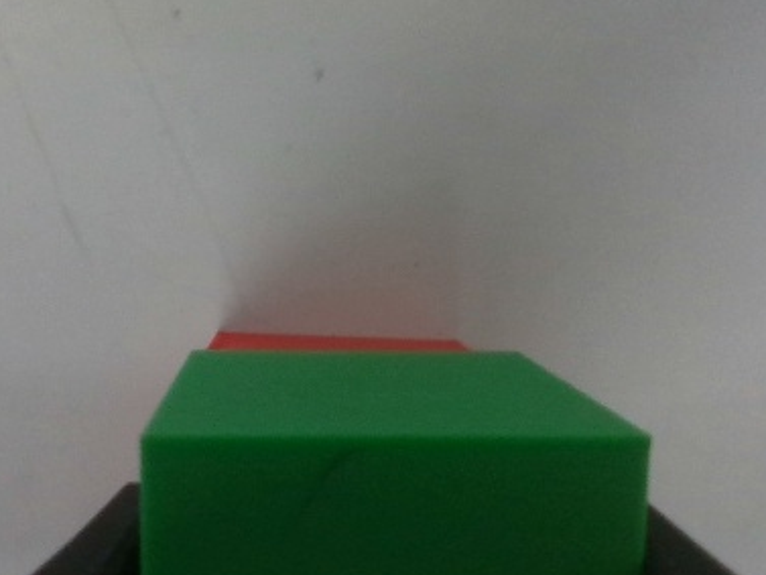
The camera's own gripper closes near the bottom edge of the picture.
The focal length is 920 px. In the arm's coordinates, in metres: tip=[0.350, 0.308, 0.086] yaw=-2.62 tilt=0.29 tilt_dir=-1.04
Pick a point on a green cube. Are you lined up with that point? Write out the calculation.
Green cube: pixel (391, 515)
Where the gripper would land: (369, 564)
Error right in the image ~ 0.001 m
Error up in the image ~ 0.012 m
Image right, in the arm's axes = (cos(yaw), sin(yaw)) = (cos(-2.62), sin(-2.62)) = (-0.867, -0.498)
Image up, in the arm's axes = (-sin(yaw), cos(yaw)) = (0.498, -0.867)
Move = error right * image right + error up * image up = 0.001 * (-0.867, -0.498) + 0.012 * (0.498, -0.867) = (0.005, -0.011) m
Goal = tip + move = (0.350, 0.308) + (0.005, -0.011) = (0.355, 0.297) m
Length of the move = sqrt(0.005**2 + (-0.011)**2) = 0.012 m
Lined up (within 0.02 m)? 0.012 < 0.02, so yes
